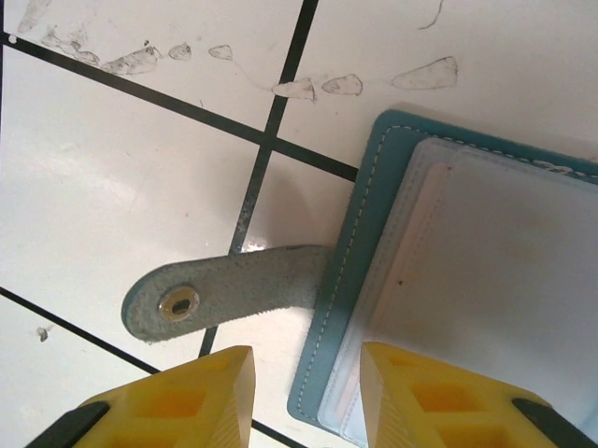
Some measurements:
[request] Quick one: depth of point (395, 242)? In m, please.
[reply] around 0.097 metres
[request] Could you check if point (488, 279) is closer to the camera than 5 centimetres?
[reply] no
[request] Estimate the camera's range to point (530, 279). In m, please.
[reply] around 0.090 metres
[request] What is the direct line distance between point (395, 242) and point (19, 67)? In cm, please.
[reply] around 13.5 centimetres
